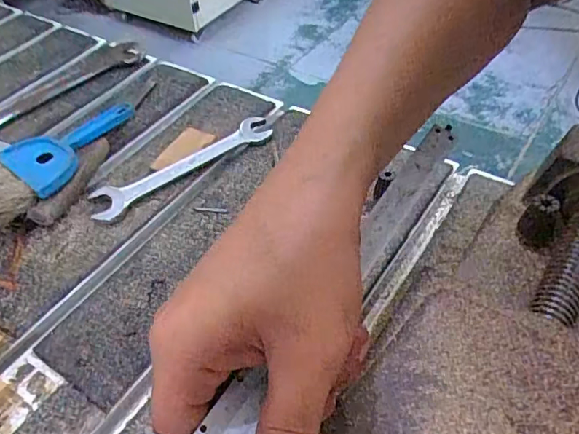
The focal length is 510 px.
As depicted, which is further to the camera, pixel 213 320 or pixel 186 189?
pixel 186 189

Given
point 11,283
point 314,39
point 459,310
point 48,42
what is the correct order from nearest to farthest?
point 459,310 < point 11,283 < point 48,42 < point 314,39

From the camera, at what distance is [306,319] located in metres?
0.17

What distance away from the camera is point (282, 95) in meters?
2.00

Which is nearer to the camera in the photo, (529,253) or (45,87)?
(529,253)

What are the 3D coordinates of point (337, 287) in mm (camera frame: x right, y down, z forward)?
(17, 25, 179)

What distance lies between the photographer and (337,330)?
17.6 cm

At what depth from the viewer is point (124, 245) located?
42.7 centimetres

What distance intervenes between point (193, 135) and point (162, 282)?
178mm

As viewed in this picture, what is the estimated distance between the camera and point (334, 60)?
6.948ft

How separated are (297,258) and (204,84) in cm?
46.6

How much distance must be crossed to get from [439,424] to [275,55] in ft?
6.73

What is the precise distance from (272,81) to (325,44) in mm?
372

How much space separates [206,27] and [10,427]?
2108mm

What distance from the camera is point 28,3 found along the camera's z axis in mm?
2304

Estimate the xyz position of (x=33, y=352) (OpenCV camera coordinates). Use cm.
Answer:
(-18.9, 10.0, 36.1)

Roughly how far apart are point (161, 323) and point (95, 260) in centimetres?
26.2

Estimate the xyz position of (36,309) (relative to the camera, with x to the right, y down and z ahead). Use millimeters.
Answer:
(-199, 73, 385)

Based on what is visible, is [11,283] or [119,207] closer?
[11,283]

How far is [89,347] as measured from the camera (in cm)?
35.9

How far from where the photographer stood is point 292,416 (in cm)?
17.4

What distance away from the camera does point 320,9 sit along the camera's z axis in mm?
2371

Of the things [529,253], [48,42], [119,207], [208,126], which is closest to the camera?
[529,253]
